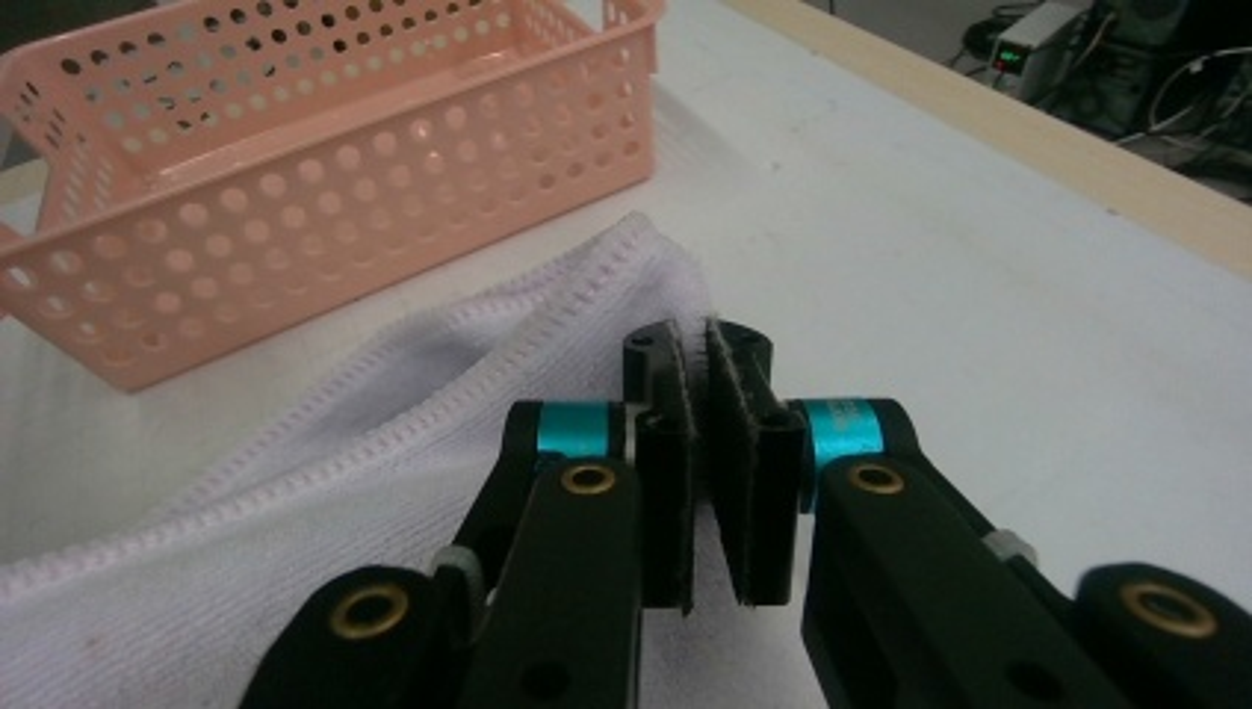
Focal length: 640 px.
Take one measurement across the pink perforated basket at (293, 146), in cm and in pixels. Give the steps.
Real size: about 25.8 cm
Edges: (45, 194), (597, 194)
Apparent size = 597 - 45 = 552 px
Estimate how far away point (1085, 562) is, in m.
0.186
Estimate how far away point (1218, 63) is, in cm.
116.6
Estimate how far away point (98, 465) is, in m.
0.256
